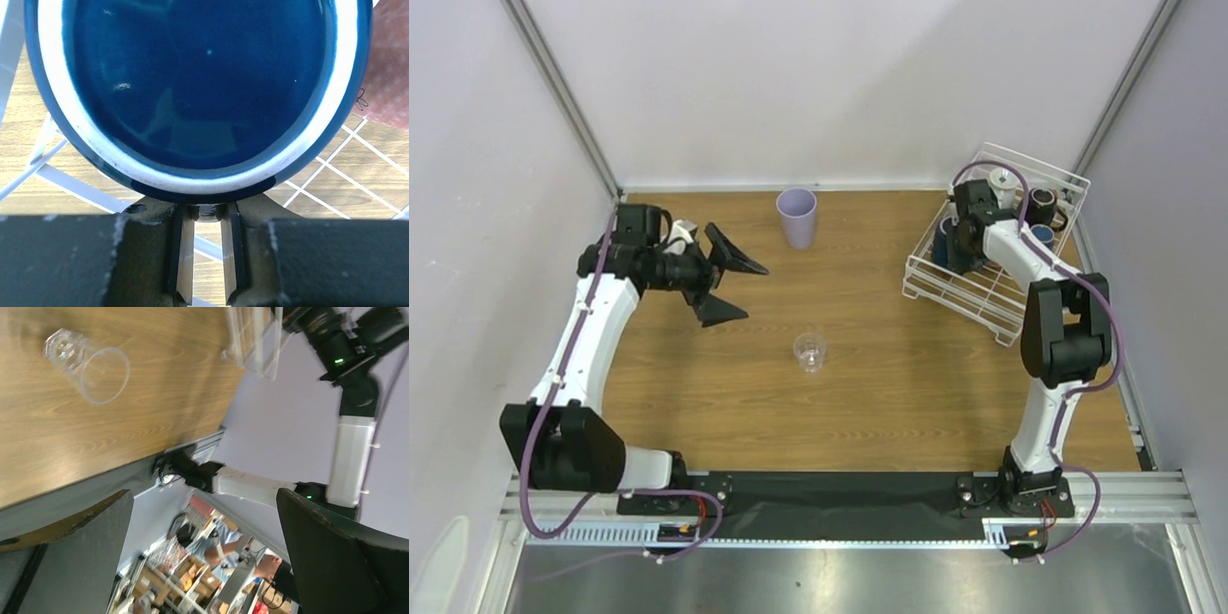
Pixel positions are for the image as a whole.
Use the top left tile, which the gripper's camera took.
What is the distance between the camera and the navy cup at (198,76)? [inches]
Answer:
3.2 in
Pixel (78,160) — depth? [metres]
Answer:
0.212 m
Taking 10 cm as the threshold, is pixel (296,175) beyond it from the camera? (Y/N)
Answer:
Y
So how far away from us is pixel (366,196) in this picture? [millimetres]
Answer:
228 mm
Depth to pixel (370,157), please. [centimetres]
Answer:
21.0 cm
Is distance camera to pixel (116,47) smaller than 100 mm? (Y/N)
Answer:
Y
